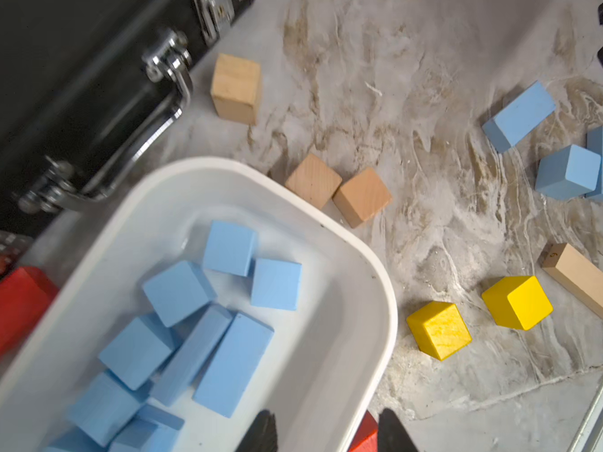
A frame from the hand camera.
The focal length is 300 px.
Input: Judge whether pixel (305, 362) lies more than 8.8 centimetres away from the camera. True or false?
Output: True
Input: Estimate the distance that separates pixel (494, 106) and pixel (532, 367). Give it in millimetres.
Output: Looks like 217 millimetres.
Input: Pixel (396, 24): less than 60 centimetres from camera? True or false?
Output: True
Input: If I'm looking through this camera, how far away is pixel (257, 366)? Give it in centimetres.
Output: Maybe 20.4 centimetres.
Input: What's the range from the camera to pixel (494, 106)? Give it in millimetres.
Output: It's about 267 millimetres away.
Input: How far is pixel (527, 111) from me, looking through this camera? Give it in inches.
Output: It's 9.9 inches away.
